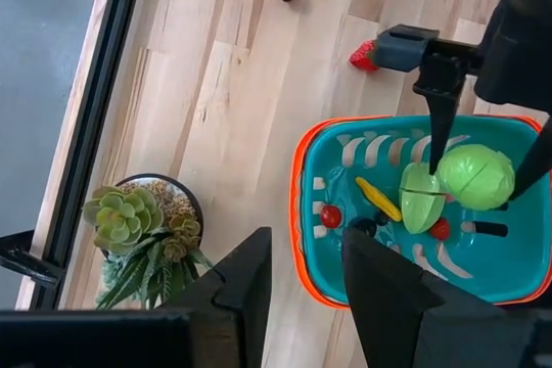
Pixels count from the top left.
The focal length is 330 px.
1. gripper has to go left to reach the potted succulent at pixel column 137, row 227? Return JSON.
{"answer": true}
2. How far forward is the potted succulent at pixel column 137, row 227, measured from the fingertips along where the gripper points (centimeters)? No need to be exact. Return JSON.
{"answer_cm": 17}
